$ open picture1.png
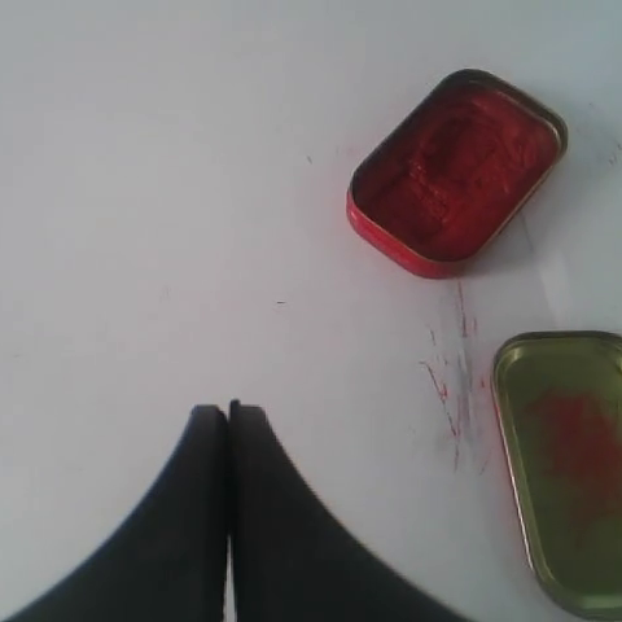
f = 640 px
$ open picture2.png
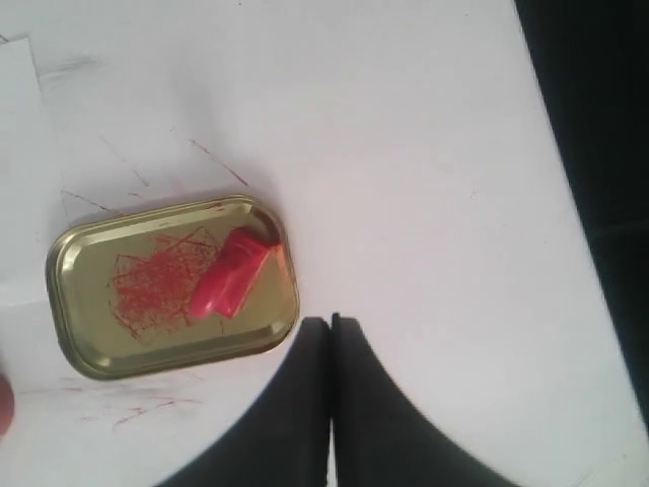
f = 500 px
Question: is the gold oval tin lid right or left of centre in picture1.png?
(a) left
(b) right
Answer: b

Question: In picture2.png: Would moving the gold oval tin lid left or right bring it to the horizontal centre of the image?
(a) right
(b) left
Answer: a

